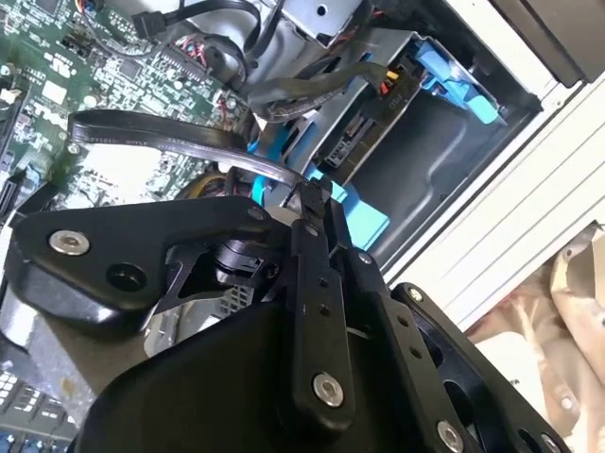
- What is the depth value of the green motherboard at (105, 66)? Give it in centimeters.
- It's 26.4 centimeters away.
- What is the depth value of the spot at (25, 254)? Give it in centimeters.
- It's 6.2 centimeters away.
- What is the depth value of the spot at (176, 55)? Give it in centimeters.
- It's 26.3 centimeters away.
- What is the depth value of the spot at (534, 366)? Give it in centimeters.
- It's 59.3 centimeters away.
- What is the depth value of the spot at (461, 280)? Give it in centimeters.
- It's 44.2 centimeters away.
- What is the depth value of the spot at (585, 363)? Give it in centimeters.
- It's 60.9 centimeters away.
